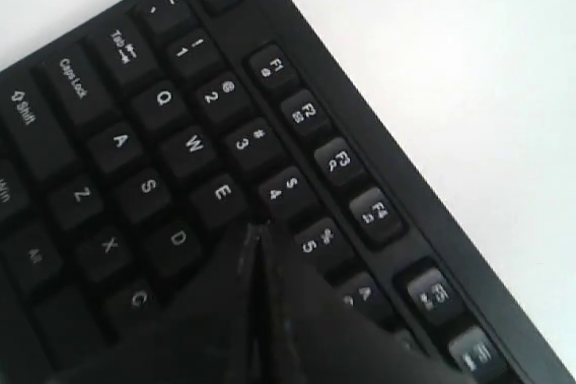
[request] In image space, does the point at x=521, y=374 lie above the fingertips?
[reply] No.
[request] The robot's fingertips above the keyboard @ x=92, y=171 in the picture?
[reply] No.
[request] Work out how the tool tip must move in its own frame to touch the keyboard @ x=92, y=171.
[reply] Left by 51 mm / up by 10 mm / forward by 46 mm.
